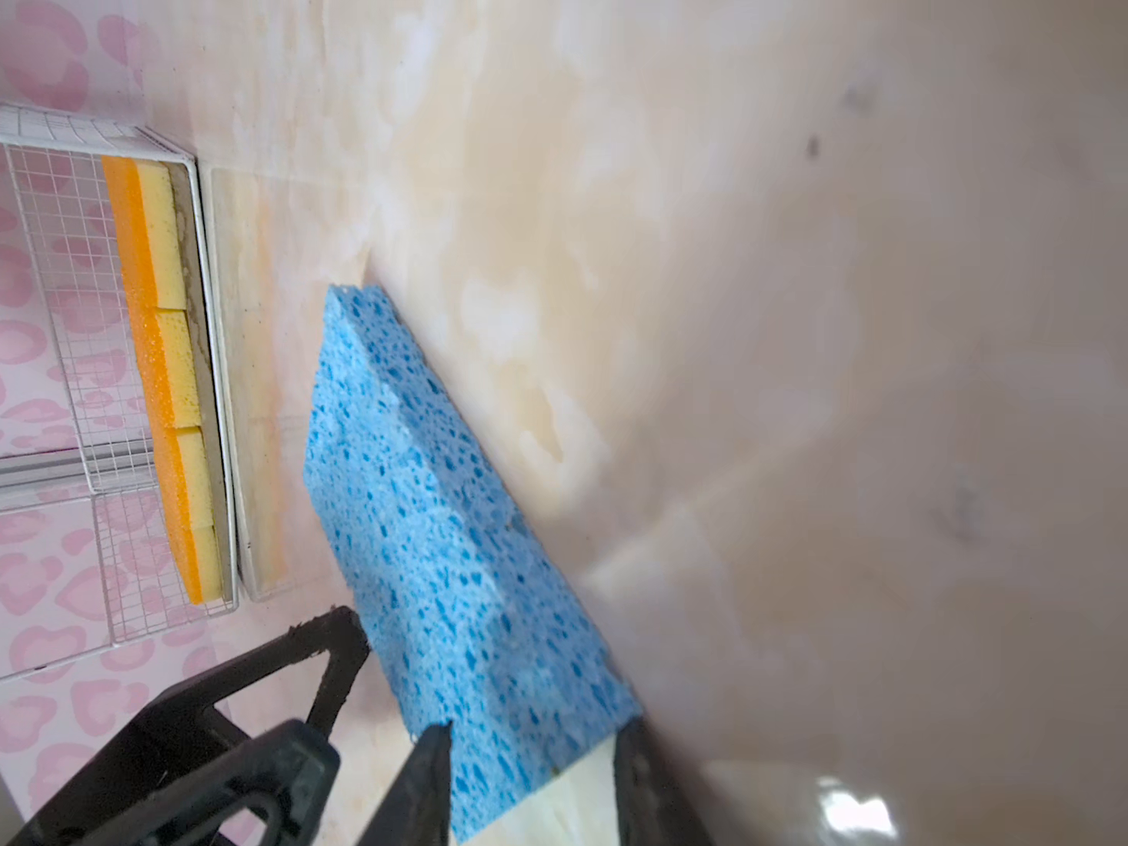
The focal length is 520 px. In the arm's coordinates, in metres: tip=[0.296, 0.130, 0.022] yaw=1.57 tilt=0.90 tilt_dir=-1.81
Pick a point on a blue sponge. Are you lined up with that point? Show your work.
Blue sponge: at (488, 644)
Where the gripper would land, going straight down: (538, 747)
Offset right in the picture ≈ -0.016 m
Offset up in the picture ≈ 0.013 m
Picture right, in the arm's axes = (cos(yaw), sin(yaw)) = (cos(1.57), sin(1.57)) = (0.001, 1.000)
Picture up, in the arm's axes = (-sin(yaw), cos(yaw)) = (-1.000, 0.001)
Move = offset right * picture right + offset up * picture up = -0.016 * (0.001, 1.000) + 0.013 * (-1.000, 0.001) = (-0.013, -0.016) m
Target = tip + move = (0.296, 0.130) + (-0.013, -0.016) = (0.283, 0.114) m
Distance to move = sqrt((-0.013)^2 + (-0.016)^2) = 0.021 m
Lined up (within 0.02 m)? 0.021 >= 0.02, so no
